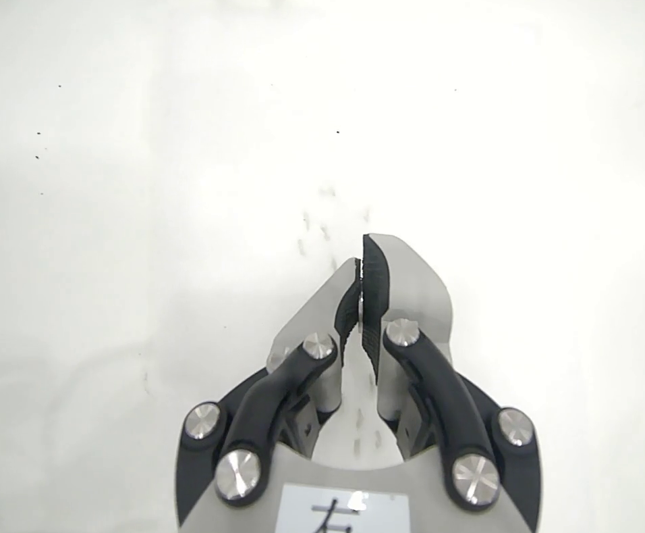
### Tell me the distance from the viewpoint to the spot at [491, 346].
14.1 cm

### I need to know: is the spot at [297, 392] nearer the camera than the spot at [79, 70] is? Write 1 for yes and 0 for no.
1

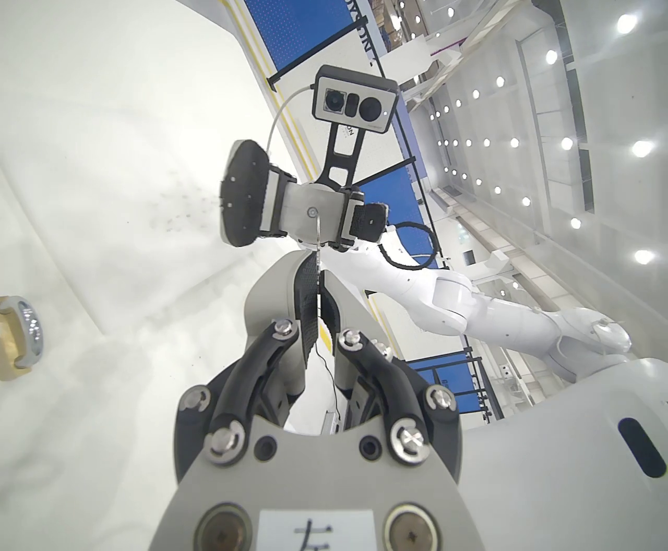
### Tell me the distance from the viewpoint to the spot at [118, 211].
22.0 cm

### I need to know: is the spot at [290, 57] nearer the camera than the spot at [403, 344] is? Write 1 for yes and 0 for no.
1

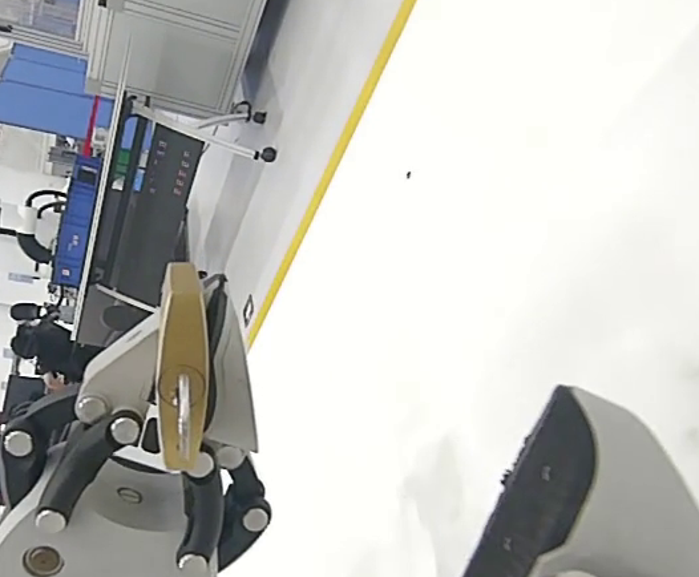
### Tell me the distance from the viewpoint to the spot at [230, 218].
329.6 cm

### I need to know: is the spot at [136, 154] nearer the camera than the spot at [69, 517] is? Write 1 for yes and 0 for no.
0

